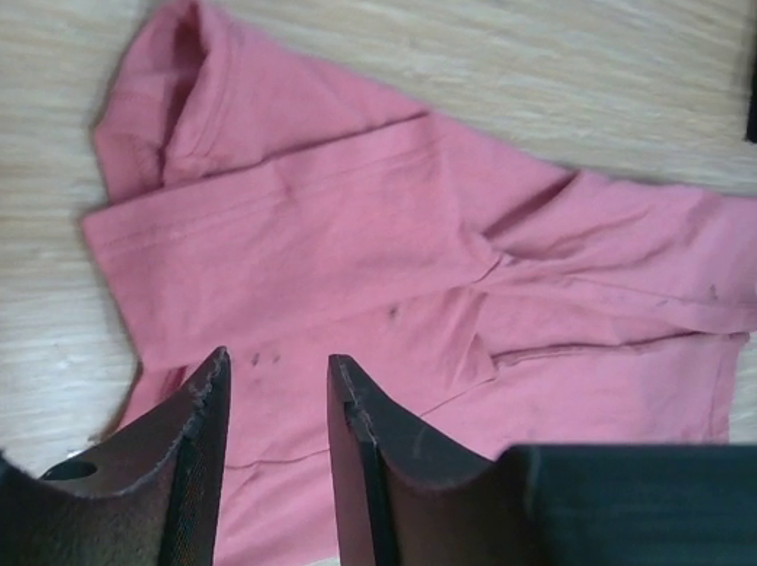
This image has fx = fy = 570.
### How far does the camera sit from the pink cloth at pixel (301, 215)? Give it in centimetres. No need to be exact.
It's about 29 cm away.

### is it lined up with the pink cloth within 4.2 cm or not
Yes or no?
No

